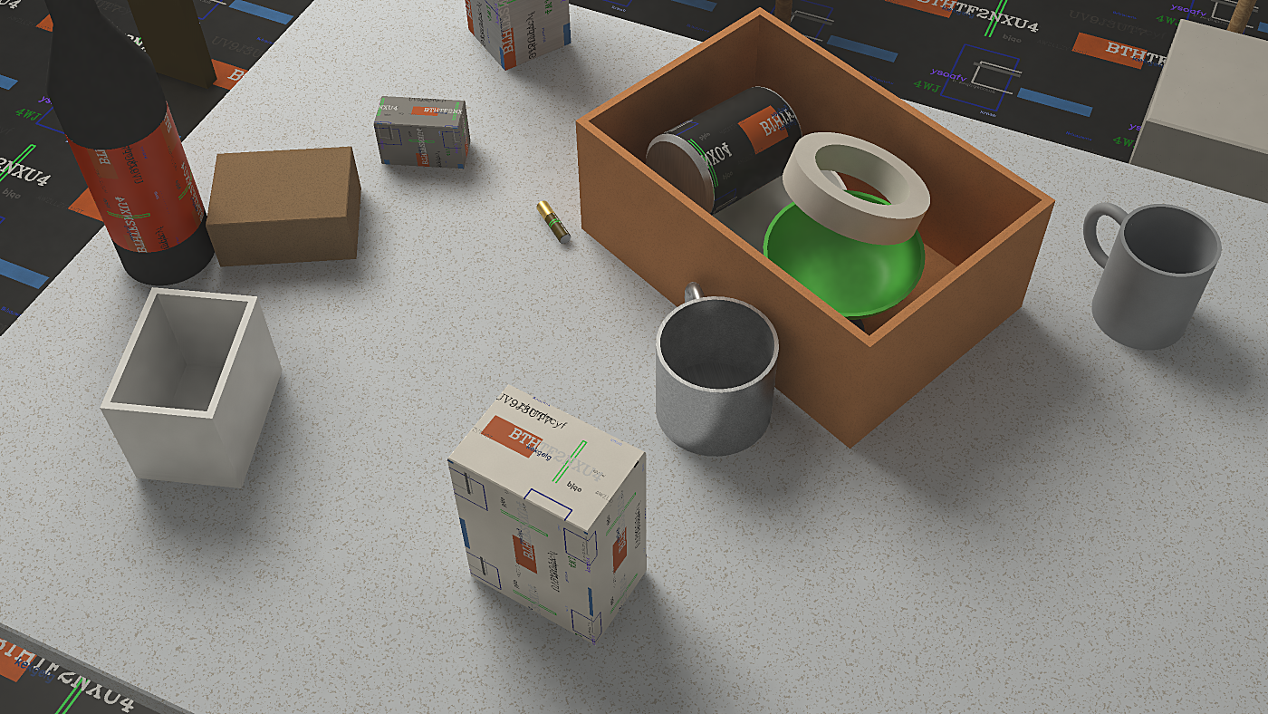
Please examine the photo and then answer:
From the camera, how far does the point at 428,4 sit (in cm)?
135.7

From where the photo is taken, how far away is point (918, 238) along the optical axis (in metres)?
1.06

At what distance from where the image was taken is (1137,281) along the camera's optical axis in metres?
1.04

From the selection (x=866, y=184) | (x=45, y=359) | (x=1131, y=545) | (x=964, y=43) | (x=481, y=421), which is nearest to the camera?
(x=481, y=421)

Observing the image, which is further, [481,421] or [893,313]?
[893,313]

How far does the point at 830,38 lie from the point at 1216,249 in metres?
1.73

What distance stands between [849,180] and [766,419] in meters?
0.26

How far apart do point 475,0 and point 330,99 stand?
0.16 metres

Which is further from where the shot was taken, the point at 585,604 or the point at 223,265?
the point at 223,265

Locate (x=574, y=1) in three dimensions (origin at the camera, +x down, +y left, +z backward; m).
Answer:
(-0.695, 0.116, -2.766)

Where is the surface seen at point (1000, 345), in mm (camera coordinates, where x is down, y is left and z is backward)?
(-9, -283, -1095)

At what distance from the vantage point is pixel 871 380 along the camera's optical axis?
98.2 cm

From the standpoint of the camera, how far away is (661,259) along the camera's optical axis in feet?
3.60

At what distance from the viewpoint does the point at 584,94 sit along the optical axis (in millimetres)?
1277

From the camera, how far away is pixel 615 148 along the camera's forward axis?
3.484 ft

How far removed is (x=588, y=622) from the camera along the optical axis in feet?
3.02

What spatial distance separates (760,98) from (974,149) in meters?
0.17
